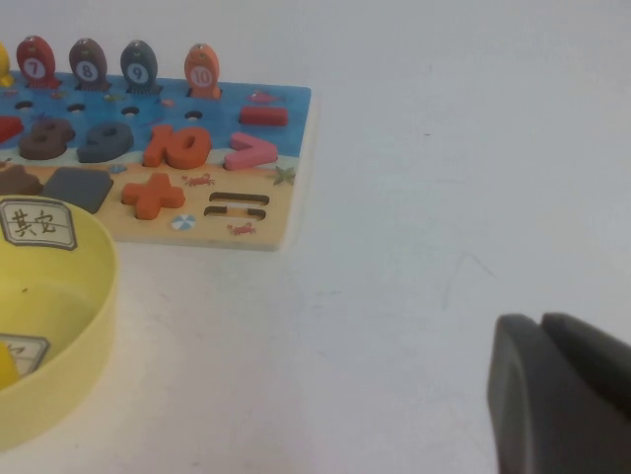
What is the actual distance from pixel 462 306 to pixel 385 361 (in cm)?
5.3

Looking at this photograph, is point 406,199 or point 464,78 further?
point 464,78

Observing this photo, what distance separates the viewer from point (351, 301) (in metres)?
0.295

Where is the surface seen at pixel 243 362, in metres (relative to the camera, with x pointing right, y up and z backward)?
(-0.029, -0.053, -0.267)

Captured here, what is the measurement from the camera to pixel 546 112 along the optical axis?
1.426 feet

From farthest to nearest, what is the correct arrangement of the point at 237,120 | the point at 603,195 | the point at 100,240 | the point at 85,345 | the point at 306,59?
1. the point at 306,59
2. the point at 237,120
3. the point at 603,195
4. the point at 100,240
5. the point at 85,345

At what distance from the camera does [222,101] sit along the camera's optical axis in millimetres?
439

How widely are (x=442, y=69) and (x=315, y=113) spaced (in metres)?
0.125

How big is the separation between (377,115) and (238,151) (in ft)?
0.383

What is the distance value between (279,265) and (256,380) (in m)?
0.074

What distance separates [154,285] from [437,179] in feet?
0.603

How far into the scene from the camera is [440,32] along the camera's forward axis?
1.806 feet

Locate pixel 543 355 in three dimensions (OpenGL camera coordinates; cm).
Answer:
(3.7, -1.8, -9.5)

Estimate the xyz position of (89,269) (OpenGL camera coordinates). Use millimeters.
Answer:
(-101, -12, -277)

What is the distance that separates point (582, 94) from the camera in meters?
0.454

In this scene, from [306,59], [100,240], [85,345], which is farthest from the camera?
[306,59]

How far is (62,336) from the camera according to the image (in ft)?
0.903

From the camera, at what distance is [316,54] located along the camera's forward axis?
1.697 feet

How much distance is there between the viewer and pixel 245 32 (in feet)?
1.825

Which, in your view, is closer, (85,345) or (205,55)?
(85,345)

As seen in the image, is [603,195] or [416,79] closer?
[603,195]

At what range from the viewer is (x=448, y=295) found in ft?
0.973

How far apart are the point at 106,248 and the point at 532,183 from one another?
252mm
